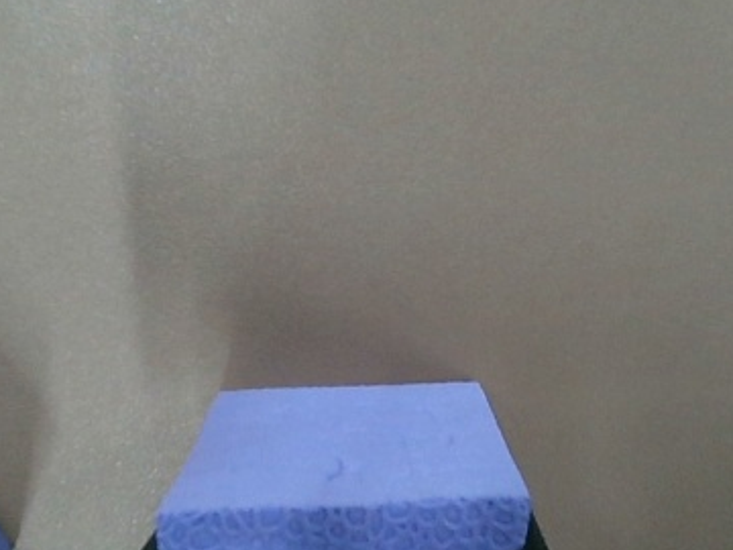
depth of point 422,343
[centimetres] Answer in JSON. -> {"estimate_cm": 18.2}
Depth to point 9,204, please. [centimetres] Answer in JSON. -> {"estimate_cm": 17.4}
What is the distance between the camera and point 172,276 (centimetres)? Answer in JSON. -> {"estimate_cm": 17.7}
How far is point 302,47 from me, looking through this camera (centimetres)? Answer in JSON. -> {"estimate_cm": 16.9}
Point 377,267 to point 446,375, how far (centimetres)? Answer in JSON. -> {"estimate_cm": 3.0}
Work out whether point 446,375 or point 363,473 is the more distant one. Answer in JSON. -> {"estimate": "point 446,375"}
